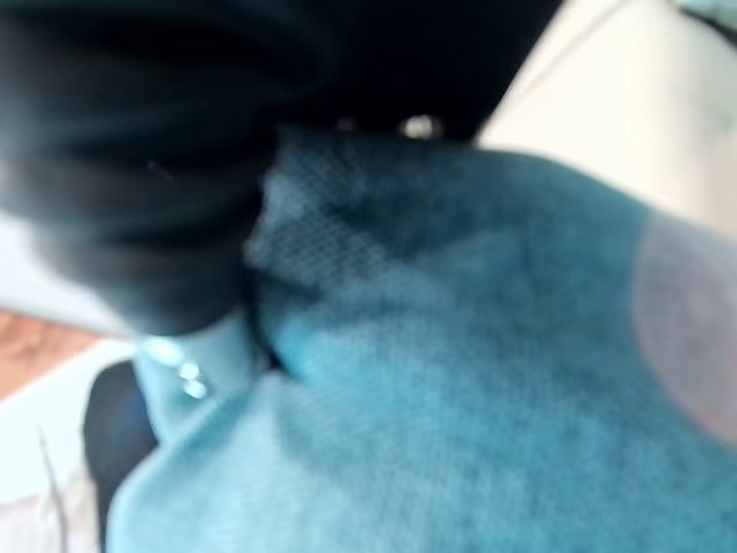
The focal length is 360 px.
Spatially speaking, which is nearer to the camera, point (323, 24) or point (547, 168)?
point (323, 24)

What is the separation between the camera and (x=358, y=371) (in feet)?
0.231

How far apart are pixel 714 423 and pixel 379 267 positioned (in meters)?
0.070

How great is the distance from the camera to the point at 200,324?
72 millimetres

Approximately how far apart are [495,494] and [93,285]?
7.8 cm

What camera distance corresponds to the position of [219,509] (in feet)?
0.239

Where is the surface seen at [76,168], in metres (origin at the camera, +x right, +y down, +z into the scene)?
(-0.036, -0.016, 0.048)

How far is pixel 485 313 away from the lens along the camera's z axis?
72mm

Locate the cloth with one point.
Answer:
[462, 381]

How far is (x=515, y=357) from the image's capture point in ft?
0.226

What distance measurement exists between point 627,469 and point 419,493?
0.037 metres

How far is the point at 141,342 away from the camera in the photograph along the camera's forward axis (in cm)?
7.9

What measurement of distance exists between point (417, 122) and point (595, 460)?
2.98 inches

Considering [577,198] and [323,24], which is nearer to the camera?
[323,24]

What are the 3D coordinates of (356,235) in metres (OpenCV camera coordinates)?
(0.001, -0.012, 0.074)

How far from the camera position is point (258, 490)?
7.1cm

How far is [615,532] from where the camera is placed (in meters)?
0.062
